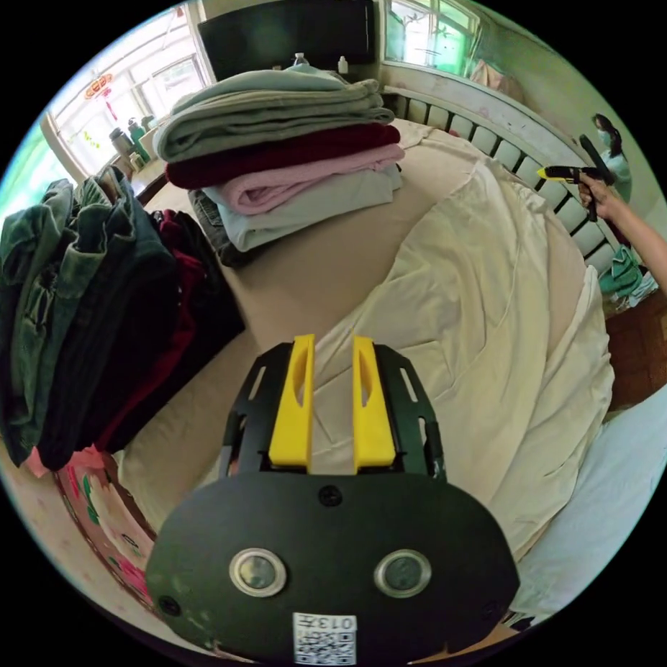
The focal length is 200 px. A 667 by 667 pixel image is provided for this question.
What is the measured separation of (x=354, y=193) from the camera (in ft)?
0.811

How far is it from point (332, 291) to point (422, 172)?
12.90 inches

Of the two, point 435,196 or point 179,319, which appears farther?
point 435,196

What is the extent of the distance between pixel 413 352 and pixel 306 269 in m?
0.157

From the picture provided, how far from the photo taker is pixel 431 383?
0.600ft

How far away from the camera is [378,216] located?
10.40 inches

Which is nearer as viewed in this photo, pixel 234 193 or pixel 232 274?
pixel 234 193

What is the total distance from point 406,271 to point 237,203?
0.668 ft

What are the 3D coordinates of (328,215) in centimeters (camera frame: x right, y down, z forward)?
(-0.7, -15.8, 24.7)

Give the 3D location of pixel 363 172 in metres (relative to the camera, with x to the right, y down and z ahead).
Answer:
(0.042, -0.233, 0.239)

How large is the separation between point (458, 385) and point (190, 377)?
30.0cm

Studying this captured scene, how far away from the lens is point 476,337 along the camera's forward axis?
0.198 meters

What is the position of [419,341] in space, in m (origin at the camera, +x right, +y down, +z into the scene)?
(0.088, 0.008, 0.197)

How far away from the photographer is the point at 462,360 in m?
0.189

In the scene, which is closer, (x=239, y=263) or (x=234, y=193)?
(x=234, y=193)

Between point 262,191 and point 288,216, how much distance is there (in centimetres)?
4.4

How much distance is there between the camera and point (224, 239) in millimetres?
218

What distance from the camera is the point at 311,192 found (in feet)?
0.734

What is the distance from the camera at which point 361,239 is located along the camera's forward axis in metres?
0.252

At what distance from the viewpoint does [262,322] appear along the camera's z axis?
0.225 meters

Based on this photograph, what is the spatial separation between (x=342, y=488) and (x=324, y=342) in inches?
6.78
